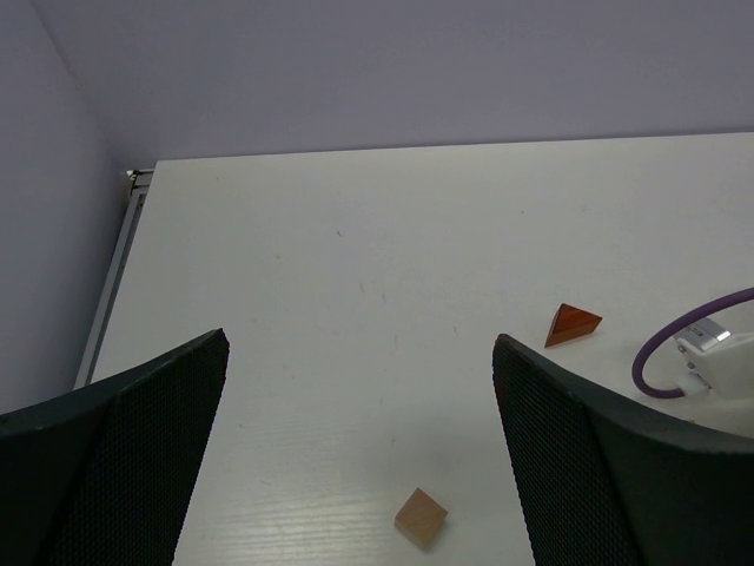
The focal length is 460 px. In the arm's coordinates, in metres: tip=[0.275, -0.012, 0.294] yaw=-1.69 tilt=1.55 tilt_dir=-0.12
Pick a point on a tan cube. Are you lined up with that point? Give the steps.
Tan cube: at (420, 518)
Spot straight below the gripper: (368, 524)
Gap right in the image ≈ 0.040 m
Gap up in the image ≈ 0.000 m
Image right, in the arm's axes = (cos(yaw), sin(yaw)) = (cos(-1.69), sin(-1.69)) = (-0.119, -0.993)
Image up, in the arm's axes = (-sin(yaw), cos(yaw)) = (0.993, -0.119)
Move = gap right × image right + gap up × image up = 0.040 × (-0.119, -0.993) + 0.000 × (0.993, -0.119) = (-0.005, -0.040) m
New position = tip + move = (0.275, -0.012) + (-0.005, -0.040) = (0.270, -0.052) m
Length of the move = √((-0.005)² + (-0.040)²) = 0.040 m
Lined up (within 0.02 m)? 0.040 ≥ 0.02, so no
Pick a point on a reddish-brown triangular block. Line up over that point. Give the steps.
Reddish-brown triangular block: at (571, 323)
Spot straight below the gripper: (368, 524)
Gap right in the image ≈ 0.201 m
Gap up in the image ≈ 0.178 m
Image right, in the arm's axes = (cos(yaw), sin(yaw)) = (cos(-1.69), sin(-1.69)) = (-0.119, -0.993)
Image up, in the arm's axes = (-sin(yaw), cos(yaw)) = (0.993, -0.119)
Move = gap right × image right + gap up × image up = 0.201 × (-0.119, -0.993) + 0.178 × (0.993, -0.119) = (0.153, -0.221) m
New position = tip + move = (0.275, -0.012) + (0.153, -0.221) = (0.428, -0.233) m
Length of the move = √(0.153² + (-0.221)²) = 0.269 m
Already lined up (within 0.02 m)? 0.269 ≥ 0.02, so no
